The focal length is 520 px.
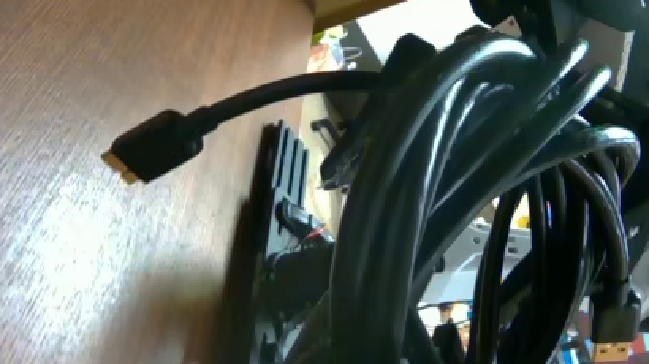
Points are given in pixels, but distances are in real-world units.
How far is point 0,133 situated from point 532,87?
31.5cm

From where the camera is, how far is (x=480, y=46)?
0.291 feet

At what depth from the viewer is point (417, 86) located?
0.083 metres

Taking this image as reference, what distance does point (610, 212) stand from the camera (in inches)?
5.89

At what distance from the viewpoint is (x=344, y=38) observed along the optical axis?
9.661 ft

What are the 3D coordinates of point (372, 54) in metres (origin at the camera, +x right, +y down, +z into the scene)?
(0.291, -0.757, 3.002)

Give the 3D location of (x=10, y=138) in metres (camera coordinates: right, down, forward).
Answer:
(-0.184, -0.026, 0.319)

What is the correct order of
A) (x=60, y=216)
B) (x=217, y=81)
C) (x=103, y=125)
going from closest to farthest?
(x=60, y=216) < (x=103, y=125) < (x=217, y=81)

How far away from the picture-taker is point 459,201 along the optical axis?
9.2 cm

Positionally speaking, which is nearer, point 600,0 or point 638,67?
point 600,0

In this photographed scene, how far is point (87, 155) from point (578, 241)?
1.056 ft

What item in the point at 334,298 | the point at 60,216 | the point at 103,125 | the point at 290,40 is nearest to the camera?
the point at 334,298

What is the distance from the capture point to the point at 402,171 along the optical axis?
0.077 metres

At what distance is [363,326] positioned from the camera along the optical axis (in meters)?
0.075

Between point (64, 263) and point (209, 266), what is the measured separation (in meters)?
0.135

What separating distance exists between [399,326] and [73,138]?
0.338 meters

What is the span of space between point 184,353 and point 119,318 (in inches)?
2.47

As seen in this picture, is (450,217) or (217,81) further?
(217,81)

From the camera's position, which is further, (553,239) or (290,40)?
(290,40)

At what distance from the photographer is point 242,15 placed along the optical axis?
24.48 inches

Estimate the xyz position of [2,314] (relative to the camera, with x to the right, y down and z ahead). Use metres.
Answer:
(-0.168, 0.069, 0.291)

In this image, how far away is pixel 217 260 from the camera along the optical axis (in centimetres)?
45.8
